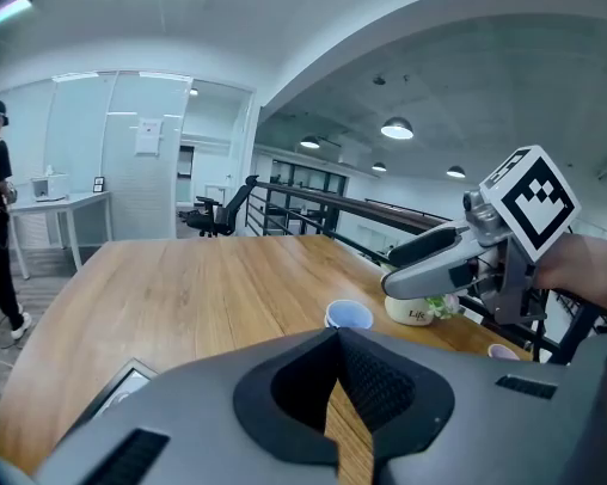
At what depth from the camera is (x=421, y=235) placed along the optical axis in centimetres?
20.3

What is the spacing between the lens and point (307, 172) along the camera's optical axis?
6.02 metres

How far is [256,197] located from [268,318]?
2.77m

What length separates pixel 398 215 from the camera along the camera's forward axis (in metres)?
0.72

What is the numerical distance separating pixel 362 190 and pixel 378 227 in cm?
162.9

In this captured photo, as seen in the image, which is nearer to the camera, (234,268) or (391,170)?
(234,268)

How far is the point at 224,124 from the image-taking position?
13.029ft

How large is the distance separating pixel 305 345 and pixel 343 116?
552.3 cm

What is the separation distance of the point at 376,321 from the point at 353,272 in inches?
9.61

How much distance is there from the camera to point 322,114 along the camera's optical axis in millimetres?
4382

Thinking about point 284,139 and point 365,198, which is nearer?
point 284,139

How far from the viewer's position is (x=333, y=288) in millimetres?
500

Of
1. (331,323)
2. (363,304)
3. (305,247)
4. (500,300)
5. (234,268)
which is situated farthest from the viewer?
(305,247)

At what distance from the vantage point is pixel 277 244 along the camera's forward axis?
78.3cm

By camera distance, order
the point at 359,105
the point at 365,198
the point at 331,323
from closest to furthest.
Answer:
the point at 331,323 → the point at 359,105 → the point at 365,198

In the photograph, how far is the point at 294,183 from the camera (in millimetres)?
6089

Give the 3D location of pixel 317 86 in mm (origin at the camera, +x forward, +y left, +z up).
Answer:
(3218, -174, 3381)

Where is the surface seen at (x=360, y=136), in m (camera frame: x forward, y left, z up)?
(5.109, -1.718, 3.417)

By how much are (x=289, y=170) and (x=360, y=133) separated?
2593 mm

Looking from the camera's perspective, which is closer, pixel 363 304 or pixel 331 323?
pixel 331 323

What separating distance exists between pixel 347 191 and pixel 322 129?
7.615 feet

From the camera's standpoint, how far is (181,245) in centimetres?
63.5

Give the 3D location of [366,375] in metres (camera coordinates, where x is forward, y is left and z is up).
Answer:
(0.072, -0.028, -0.065)
